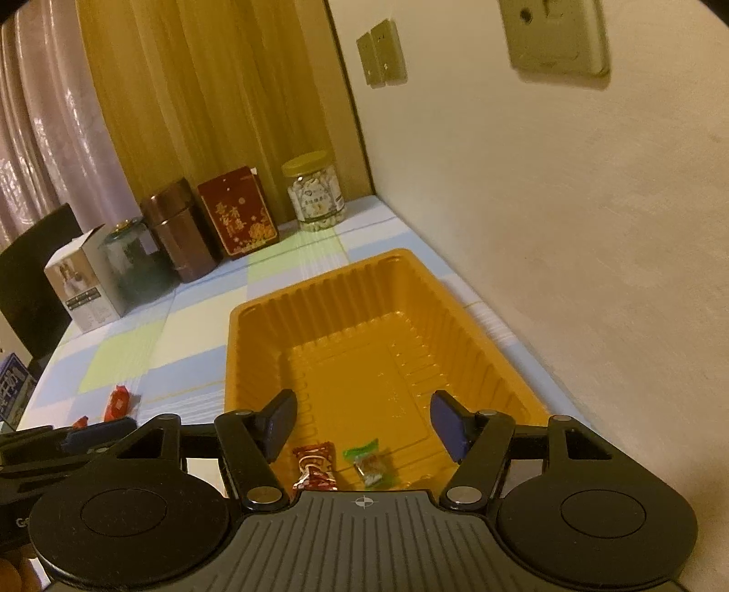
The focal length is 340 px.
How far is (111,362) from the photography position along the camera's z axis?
47.0 centimetres

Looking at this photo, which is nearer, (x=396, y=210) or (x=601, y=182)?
(x=601, y=182)

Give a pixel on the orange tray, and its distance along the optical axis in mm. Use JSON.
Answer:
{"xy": [255, 328], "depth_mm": 367}

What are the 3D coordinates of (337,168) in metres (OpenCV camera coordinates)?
(-0.051, -0.311, 0.672)

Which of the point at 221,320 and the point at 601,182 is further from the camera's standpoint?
the point at 221,320

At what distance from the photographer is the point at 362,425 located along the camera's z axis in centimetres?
28.8

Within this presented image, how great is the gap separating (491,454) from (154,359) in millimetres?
512

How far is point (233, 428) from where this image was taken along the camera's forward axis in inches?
3.27

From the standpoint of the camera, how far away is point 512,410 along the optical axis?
205 millimetres

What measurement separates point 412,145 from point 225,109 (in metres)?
0.40

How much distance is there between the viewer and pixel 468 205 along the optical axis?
0.34m

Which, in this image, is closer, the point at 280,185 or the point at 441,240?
the point at 441,240

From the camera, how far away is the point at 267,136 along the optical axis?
0.60 meters

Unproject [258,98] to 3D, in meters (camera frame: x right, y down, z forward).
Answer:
(-0.202, -0.425, 0.547)

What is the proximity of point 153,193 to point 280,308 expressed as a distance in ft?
1.35

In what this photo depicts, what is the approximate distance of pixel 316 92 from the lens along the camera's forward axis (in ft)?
1.86

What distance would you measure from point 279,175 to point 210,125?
0.600ft

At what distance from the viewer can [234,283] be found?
56.2cm
